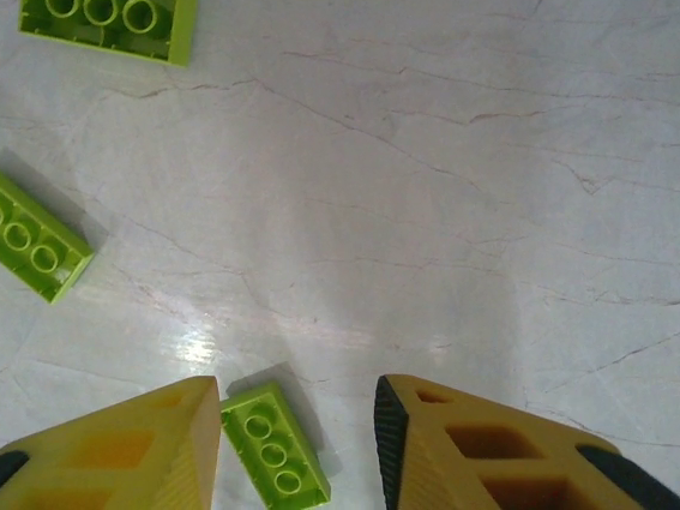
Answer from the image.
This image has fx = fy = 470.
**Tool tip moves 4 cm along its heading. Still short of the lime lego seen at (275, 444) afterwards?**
Yes.

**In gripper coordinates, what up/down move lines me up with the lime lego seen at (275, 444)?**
Down by 12.1 cm.

